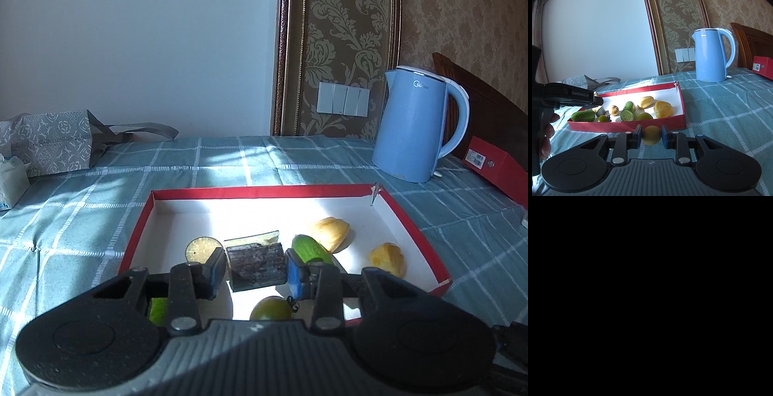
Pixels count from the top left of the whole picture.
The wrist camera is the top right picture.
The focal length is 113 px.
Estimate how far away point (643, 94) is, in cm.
38.5
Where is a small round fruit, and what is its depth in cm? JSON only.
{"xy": [651, 135], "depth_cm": 11.6}
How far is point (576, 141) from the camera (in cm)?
22.3
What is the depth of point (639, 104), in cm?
31.3
